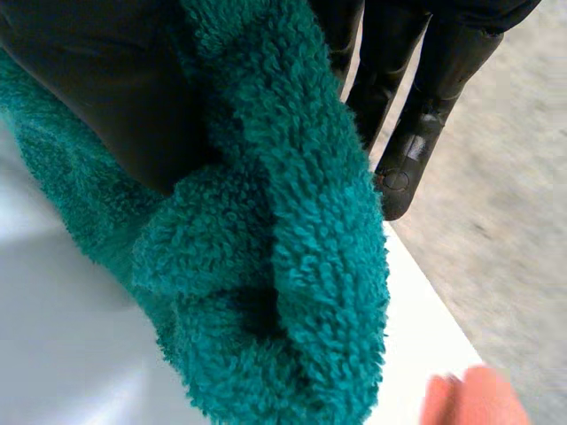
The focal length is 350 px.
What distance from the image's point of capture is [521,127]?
18.90 inches

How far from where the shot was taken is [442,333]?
451mm

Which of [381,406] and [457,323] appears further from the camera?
[457,323]

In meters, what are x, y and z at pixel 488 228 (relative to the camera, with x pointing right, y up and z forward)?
(0.307, -0.028, 0.512)

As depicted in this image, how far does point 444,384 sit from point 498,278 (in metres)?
0.267

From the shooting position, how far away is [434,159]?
535 millimetres

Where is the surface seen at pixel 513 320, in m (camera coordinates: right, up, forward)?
(0.344, -0.163, 0.510)

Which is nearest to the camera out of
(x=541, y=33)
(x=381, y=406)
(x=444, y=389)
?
(x=381, y=406)

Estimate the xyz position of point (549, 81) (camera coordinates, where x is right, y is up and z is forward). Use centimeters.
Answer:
(35.9, 17.0, 46.1)

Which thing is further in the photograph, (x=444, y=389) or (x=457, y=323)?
(x=457, y=323)

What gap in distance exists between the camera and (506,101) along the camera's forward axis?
0.485 meters

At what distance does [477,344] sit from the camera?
0.536m

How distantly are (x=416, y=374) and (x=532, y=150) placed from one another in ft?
1.186

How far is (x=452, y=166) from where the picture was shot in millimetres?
525

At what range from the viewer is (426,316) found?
43.7cm

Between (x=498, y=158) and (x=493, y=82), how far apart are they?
0.350 feet

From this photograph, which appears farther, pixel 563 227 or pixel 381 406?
pixel 563 227

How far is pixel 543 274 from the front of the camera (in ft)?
1.598

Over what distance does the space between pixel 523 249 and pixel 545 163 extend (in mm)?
123

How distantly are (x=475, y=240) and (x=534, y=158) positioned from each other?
0.137 meters

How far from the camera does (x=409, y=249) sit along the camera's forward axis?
0.566 m

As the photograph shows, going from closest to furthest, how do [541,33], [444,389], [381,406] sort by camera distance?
[381,406], [444,389], [541,33]

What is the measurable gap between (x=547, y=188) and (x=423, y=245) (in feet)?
0.603
